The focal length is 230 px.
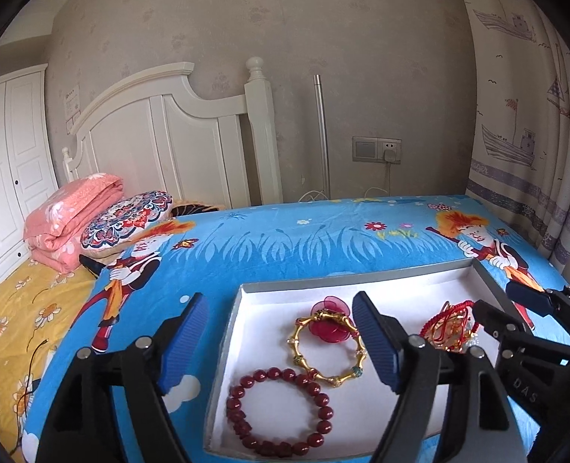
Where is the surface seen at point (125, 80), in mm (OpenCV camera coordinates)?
(-688, -667, 660)

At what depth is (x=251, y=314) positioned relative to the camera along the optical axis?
224 millimetres

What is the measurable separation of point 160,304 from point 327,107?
0.73m

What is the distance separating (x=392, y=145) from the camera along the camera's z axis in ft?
2.26

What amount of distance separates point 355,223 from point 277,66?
62.0 centimetres

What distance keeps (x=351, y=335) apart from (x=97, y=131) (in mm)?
1402

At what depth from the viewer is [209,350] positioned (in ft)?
0.64

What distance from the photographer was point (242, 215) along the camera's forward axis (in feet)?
1.45

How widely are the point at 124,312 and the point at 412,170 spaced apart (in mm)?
878

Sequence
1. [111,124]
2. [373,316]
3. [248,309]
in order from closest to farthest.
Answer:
[373,316] < [248,309] < [111,124]

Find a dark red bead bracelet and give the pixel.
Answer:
(279,411)

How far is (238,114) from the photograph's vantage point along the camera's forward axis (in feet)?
2.33

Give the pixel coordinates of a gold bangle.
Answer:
[328,352]

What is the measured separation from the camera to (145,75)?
25.38 inches

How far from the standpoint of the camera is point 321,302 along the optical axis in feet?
0.70

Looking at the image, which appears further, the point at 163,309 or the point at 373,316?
the point at 163,309

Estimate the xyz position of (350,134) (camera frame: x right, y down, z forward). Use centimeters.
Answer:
(22.3, -32.6, 70.8)

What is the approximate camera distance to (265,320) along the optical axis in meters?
0.22

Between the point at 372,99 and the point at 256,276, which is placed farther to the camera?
the point at 372,99
